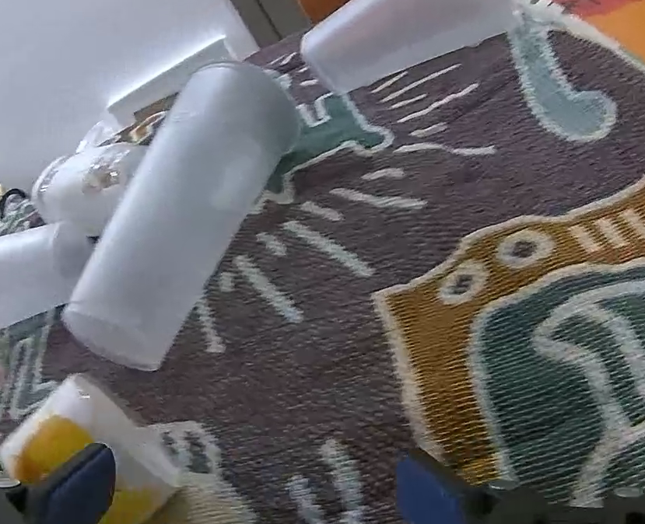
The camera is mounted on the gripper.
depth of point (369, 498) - 18 centimeters
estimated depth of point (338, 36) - 39 centimeters
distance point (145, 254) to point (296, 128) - 14 centimeters
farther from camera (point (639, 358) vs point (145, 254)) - point (145, 254)
